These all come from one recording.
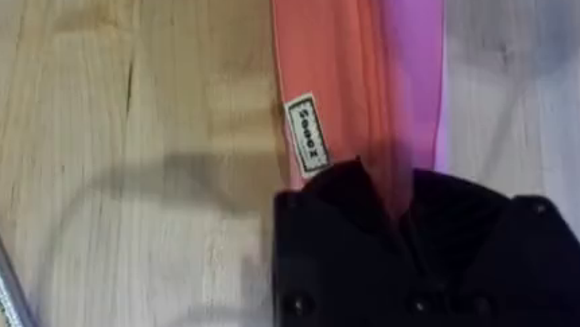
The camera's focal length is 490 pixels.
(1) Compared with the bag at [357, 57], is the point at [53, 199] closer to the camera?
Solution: no
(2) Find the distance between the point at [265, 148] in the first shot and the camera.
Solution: 27.0 centimetres
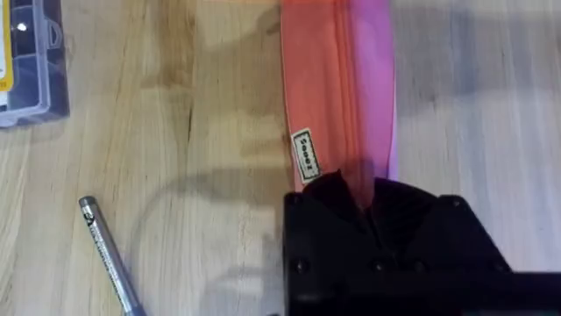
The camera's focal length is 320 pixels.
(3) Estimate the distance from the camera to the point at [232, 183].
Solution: 26.8 centimetres
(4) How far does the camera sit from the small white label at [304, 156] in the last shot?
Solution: 21.4 centimetres
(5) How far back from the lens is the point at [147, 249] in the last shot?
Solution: 26.1 centimetres
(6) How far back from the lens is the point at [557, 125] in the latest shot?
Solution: 27.3 centimetres
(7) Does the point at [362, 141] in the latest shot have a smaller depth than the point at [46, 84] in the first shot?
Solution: yes
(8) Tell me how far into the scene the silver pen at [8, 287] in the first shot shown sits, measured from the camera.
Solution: 25.1 centimetres
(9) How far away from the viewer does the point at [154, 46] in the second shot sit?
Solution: 29.0 centimetres
